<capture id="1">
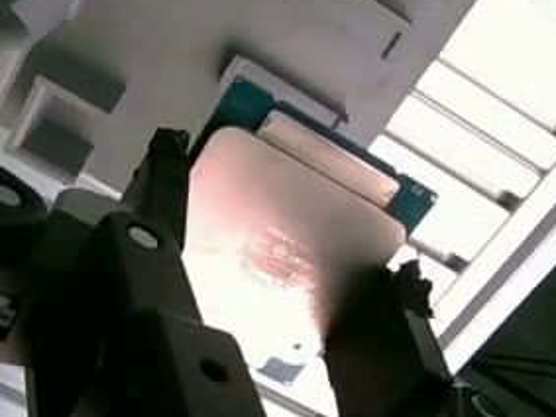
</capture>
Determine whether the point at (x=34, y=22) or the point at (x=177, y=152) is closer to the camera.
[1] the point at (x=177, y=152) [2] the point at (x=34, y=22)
[1] the point at (x=177, y=152)
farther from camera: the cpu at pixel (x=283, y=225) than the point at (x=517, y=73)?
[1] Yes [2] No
[2] No
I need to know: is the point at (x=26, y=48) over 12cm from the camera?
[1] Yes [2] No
[1] Yes
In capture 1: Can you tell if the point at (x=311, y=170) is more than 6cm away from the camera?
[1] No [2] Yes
[2] Yes
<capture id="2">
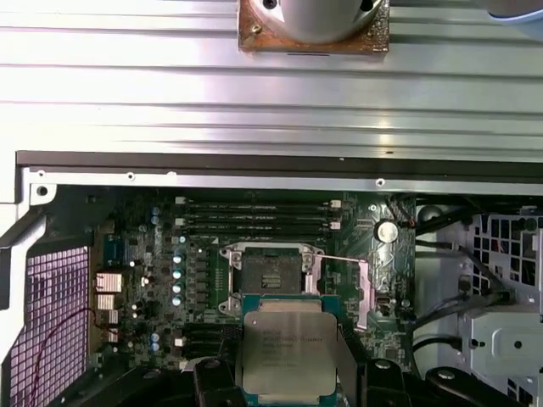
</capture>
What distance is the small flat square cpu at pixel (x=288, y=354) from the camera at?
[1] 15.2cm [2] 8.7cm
[1] 15.2cm
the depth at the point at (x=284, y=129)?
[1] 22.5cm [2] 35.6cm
[2] 35.6cm
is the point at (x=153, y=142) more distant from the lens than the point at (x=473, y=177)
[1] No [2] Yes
[2] Yes
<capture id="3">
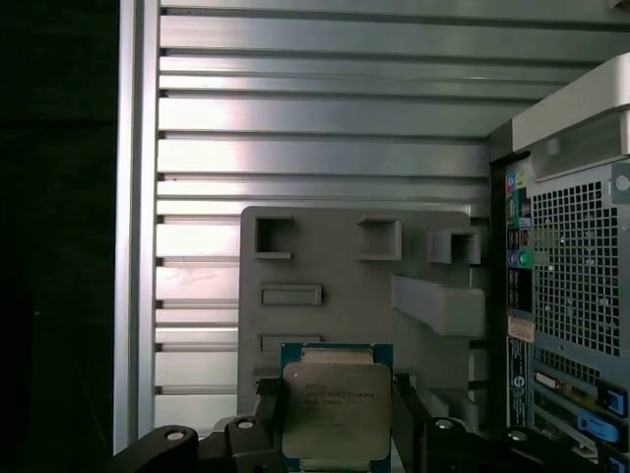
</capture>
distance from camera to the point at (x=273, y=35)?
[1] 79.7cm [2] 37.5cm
[2] 37.5cm
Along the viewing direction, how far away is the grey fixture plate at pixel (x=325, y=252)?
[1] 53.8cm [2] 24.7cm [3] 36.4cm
[3] 36.4cm
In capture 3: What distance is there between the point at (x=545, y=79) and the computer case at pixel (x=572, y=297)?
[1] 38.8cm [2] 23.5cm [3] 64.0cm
[2] 23.5cm
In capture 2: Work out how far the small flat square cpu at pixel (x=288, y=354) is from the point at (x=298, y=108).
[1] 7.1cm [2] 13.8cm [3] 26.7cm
[3] 26.7cm
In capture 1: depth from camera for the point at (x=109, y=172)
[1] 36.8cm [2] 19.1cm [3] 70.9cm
[1] 36.8cm
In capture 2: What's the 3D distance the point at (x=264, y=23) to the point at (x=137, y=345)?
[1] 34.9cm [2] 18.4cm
[1] 34.9cm
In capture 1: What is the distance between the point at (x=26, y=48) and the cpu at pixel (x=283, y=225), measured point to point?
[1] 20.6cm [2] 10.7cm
[2] 10.7cm
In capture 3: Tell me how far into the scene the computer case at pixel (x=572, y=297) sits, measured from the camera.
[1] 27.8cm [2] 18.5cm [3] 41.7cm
[1] 27.8cm
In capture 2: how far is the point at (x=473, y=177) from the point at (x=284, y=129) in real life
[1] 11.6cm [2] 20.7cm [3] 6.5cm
[2] 20.7cm
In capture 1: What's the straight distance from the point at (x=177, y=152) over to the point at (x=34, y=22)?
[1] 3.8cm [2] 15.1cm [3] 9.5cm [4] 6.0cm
[2] 15.1cm
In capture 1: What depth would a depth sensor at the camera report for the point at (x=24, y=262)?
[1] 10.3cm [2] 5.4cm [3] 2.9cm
[1] 10.3cm
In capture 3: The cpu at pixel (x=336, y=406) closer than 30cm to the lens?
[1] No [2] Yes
[2] Yes
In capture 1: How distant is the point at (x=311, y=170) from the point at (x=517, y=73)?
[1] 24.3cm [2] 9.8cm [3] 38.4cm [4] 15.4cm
[1] 24.3cm
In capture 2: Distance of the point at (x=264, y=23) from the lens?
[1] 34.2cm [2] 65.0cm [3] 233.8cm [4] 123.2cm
[1] 34.2cm
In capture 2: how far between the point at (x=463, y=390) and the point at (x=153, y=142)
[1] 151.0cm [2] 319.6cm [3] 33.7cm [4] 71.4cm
[3] 33.7cm
